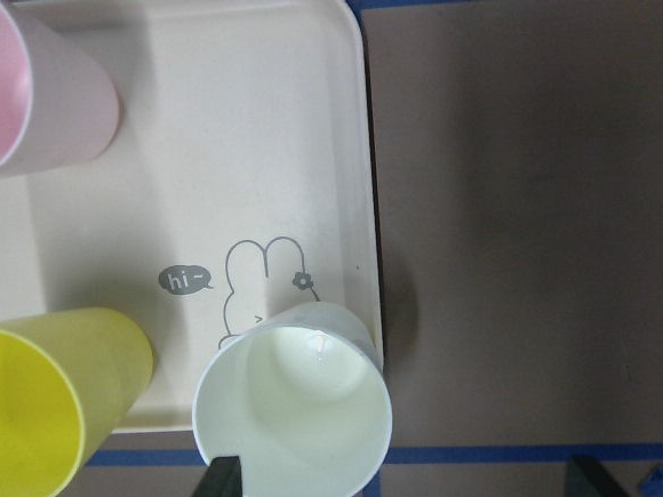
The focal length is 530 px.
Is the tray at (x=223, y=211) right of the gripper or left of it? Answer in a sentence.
To center on the tray at (x=223, y=211), the arm must translate left.
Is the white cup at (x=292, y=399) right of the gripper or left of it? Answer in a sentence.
To center on the white cup at (x=292, y=399), the arm must translate left.
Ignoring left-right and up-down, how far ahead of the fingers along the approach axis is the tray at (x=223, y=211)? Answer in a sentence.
In the gripper's forward direction, the gap from the tips to the tray at (x=223, y=211) measures 123 mm.
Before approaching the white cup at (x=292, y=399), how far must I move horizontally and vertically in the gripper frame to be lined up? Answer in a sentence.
The alignment correction needed for the white cup at (x=292, y=399) in gripper coordinates is 54 mm left and 22 mm down.
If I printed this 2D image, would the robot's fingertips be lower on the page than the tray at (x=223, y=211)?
Yes.
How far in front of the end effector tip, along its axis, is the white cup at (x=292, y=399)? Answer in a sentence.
To be level with the white cup at (x=292, y=399), the gripper must still advance 122 mm.
